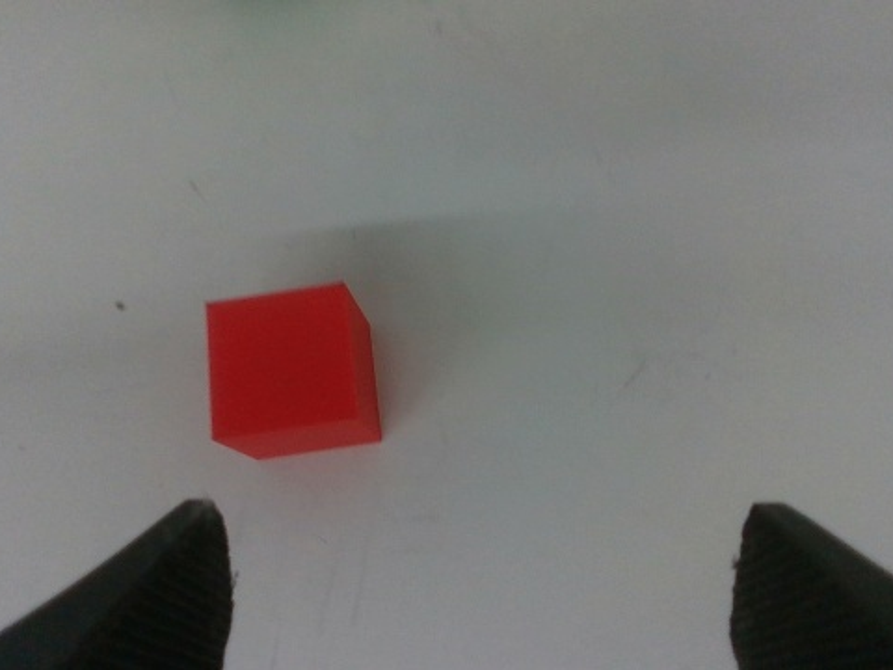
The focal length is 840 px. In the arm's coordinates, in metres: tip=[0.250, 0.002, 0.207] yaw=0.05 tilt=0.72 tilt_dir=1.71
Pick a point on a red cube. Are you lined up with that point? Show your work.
Red cube: at (294, 402)
Spot straight below the gripper: (494, 624)
Gap right in the picture ~ -0.063 m
Gap up in the picture ~ 0.066 m
Picture right, in the arm's axes = (cos(yaw), sin(yaw)) = (cos(0.05), sin(0.05)) = (0.999, 0.050)
Picture up, in the arm's axes = (-sin(yaw), cos(yaw)) = (-0.050, 0.999)
Move = gap right * picture right + gap up * picture up = -0.063 * (0.999, 0.050) + 0.066 * (-0.050, 0.999) = (-0.066, 0.063) m
Target = tip + move = (0.250, 0.002) + (-0.066, 0.063) = (0.184, 0.065) m
Length of the move = sqrt((-0.066)**2 + 0.063**2) = 0.091 m
Lined up (within 0.02 m)? 0.091 >= 0.02, so no
